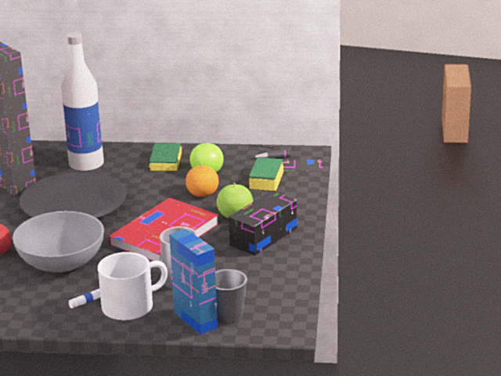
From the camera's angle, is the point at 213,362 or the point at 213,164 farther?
the point at 213,362

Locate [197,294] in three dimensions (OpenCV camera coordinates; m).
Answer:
(-0.091, 0.182, 2.214)

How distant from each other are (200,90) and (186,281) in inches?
37.44

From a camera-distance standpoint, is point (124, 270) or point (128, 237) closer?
point (124, 270)

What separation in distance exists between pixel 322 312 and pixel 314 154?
2.141 feet

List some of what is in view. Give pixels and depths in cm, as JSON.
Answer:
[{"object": "book", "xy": [158, 221], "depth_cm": 256.7}, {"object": "mug", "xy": [127, 285], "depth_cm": 226.4}]

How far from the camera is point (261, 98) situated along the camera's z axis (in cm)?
309.3

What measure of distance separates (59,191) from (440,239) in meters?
1.623

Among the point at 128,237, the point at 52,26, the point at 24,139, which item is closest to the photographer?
the point at 128,237

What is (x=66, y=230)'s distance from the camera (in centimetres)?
252.9

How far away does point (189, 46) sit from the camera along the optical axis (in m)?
3.047

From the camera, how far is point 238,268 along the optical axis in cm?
244.1

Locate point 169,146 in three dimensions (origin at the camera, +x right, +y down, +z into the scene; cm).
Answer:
(-17.9, -9.1, 285.2)

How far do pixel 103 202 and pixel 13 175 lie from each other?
19.9cm

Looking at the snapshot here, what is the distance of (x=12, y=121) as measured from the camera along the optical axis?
8.674 feet

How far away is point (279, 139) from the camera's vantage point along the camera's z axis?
314.1 cm

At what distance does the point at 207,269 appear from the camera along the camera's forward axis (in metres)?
2.200

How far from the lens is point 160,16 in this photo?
301.8cm
